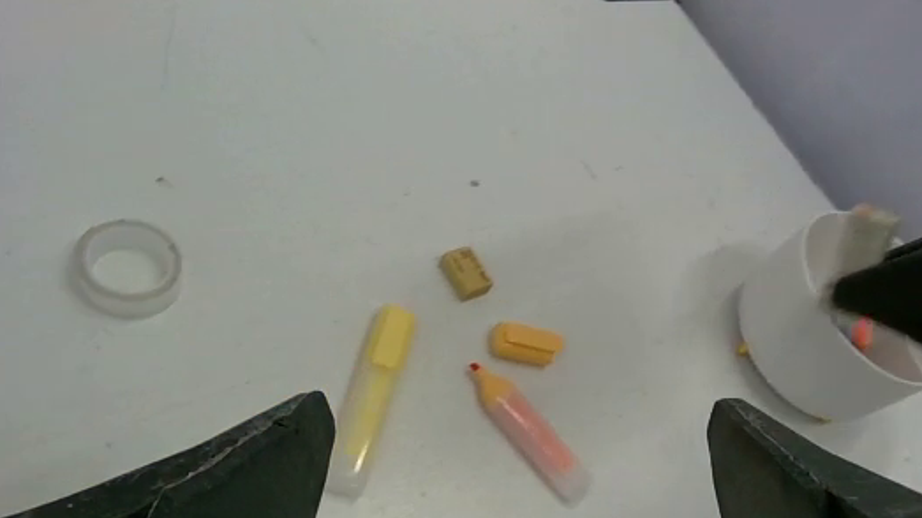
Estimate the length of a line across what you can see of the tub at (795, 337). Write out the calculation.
True size: about 13.8 cm
Edges: (774, 250), (881, 408)
Apparent size = sqrt((881 - 774)^2 + (408 - 250)^2) = 191 px
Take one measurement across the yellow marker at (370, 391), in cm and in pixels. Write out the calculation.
True size: about 11.6 cm
Edges: (336, 494), (399, 307)
Apparent size = sqrt((399 - 336)^2 + (494 - 307)^2) = 197 px
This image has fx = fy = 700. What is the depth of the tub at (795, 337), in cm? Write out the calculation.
Depth = focal length * true size / apparent size = 700 * 13.8 / 191 = 50.6 cm
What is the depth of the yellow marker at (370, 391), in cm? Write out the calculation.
Depth = focal length * true size / apparent size = 700 * 11.6 / 197 = 41.2 cm
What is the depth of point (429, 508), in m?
0.39
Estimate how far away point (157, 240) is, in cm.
37.7
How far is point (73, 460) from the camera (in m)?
0.32
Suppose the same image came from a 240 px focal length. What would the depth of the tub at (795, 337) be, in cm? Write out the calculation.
Depth = focal length * true size / apparent size = 240 * 13.8 / 191 = 17.3 cm
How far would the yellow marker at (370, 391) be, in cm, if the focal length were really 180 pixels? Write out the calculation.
Depth = focal length * true size / apparent size = 180 * 11.6 / 197 = 10.6 cm
